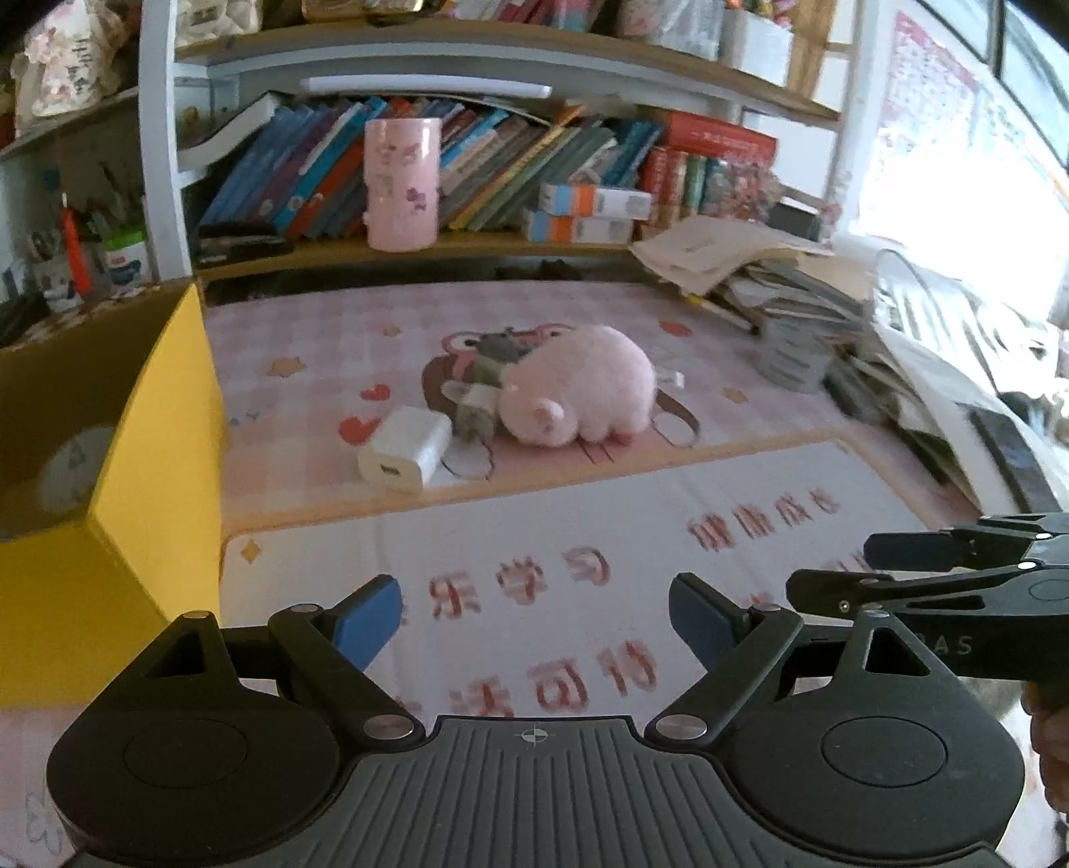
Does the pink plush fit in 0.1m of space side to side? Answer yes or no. Yes
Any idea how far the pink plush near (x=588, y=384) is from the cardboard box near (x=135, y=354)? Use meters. Approx. 0.306m
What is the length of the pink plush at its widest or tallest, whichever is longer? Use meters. Approx. 0.102m
